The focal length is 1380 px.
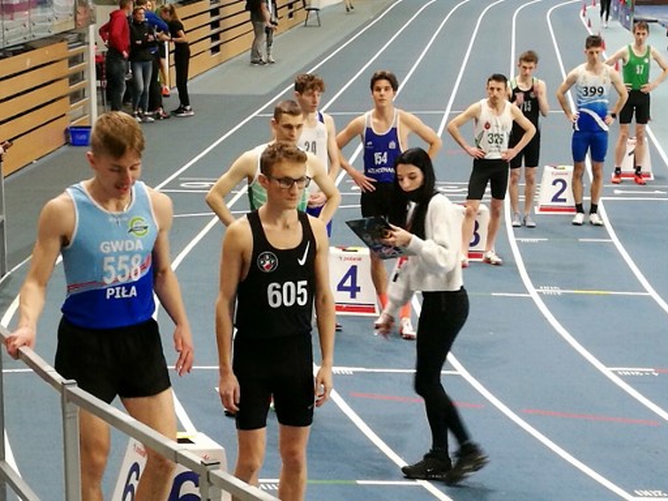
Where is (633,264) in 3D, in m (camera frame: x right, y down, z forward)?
(3.05, 0.14, 14.06)

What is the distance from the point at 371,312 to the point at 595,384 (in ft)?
7.93

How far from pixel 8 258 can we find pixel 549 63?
1864 cm

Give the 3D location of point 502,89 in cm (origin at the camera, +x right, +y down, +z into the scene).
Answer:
(163, -156, 1334)

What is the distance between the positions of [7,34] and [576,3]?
106 feet

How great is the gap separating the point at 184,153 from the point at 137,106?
2.72 m

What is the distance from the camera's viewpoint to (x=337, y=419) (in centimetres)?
948

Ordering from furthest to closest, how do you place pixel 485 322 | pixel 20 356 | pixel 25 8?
pixel 25 8
pixel 485 322
pixel 20 356

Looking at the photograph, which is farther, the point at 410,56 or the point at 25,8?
the point at 410,56

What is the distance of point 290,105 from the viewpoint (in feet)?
28.8

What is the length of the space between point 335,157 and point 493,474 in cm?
342

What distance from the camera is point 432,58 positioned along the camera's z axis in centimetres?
3211

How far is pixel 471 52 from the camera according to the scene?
108 ft

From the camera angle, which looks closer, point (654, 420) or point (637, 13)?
point (654, 420)

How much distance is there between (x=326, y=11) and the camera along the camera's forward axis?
44347mm

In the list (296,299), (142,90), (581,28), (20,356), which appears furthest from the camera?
(581,28)

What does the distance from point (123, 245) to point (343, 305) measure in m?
6.39

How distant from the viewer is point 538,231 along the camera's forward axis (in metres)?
15.5

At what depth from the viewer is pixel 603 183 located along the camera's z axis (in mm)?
18255

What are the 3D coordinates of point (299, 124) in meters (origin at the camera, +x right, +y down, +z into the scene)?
(-0.22, -0.80, 8.75)

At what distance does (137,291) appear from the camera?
5850 mm

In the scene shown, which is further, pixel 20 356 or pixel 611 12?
pixel 611 12

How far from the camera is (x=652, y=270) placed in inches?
543
